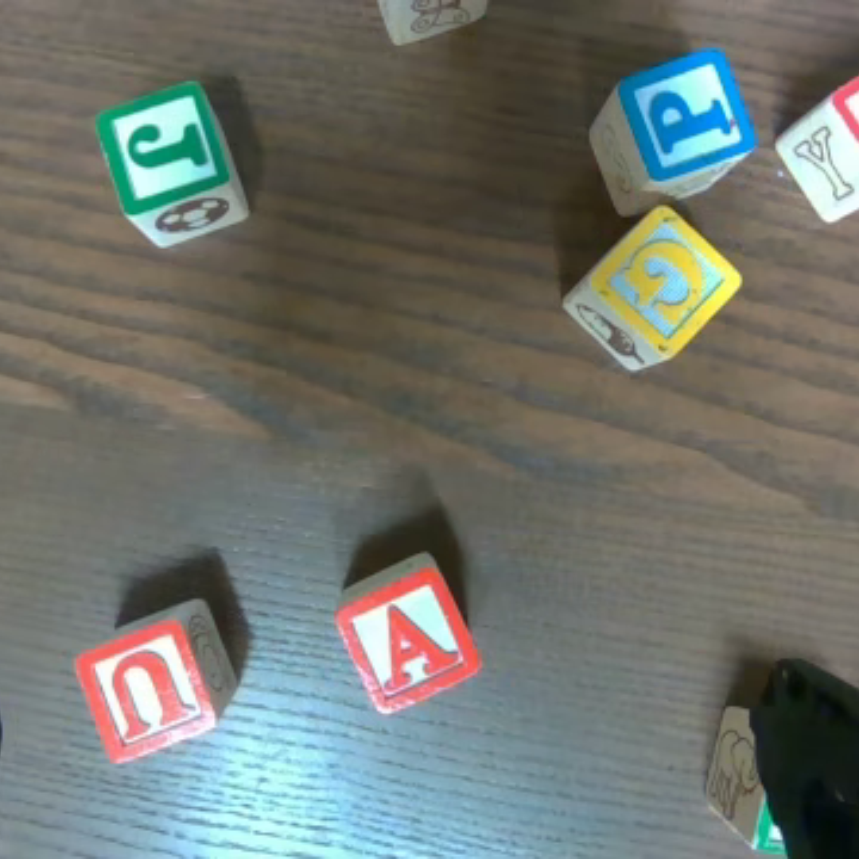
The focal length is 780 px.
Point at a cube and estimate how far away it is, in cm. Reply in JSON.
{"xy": [402, 643], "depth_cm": 19.8}
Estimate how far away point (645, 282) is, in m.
0.200
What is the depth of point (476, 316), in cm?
23.1
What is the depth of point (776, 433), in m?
0.228
